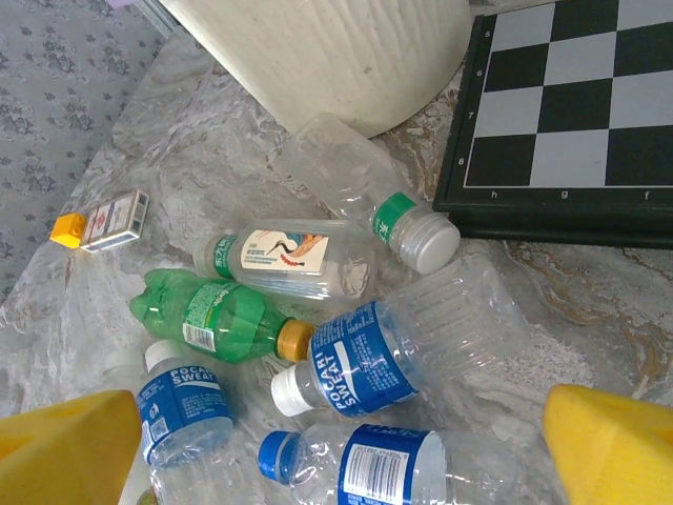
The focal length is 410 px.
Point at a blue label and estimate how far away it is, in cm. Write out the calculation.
Position in the image: (361, 378)
Opposite edges: (336, 317), (378, 409)
Apparent size = sqrt((378 - 336)^2 + (409 - 317)^2) = 101 px
Actual size: about 5.9 cm
Depth = focal length * actual size / apparent size = 410 * 5.9 / 101 = 24.0 cm
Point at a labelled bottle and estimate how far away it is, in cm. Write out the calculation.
Position in the image: (353, 176)
Opposite edges: (351, 220), (397, 168)
Apparent size = sqrt((397 - 351)^2 + (220 - 168)^2) = 69 px
Actual size: about 5.2 cm
Depth = focal length * actual size / apparent size = 410 * 5.2 / 69 = 30.9 cm
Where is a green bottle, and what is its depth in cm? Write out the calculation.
Position in the image: (225, 320)
Opposite edges: (210, 353), (234, 282)
Apparent size = sqrt((234 - 210)^2 + (353 - 282)^2) = 75 px
Actual size: about 5.7 cm
Depth = focal length * actual size / apparent size = 410 * 5.7 / 75 = 31.2 cm
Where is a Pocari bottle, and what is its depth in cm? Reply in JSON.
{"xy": [452, 323], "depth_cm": 22.2}
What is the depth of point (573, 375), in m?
0.235
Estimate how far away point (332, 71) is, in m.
0.305
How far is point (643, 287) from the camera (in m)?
0.238
